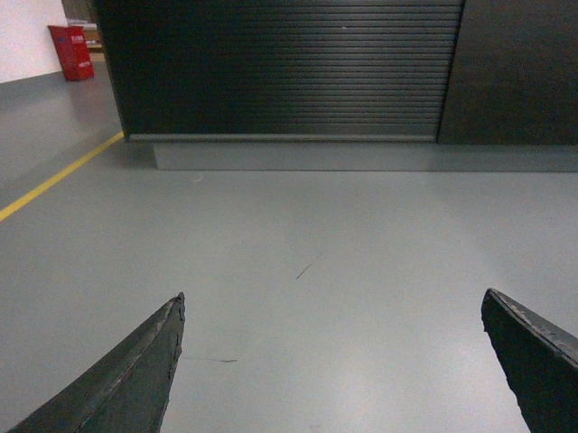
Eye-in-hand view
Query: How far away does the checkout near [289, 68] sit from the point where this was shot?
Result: 1.39 m
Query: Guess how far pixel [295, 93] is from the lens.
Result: 1.43 m
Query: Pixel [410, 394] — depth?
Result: 0.70 m
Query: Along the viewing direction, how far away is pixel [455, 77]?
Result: 1.38 m
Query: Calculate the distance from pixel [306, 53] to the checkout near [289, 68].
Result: 0.08 m
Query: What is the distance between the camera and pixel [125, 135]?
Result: 1.53 m
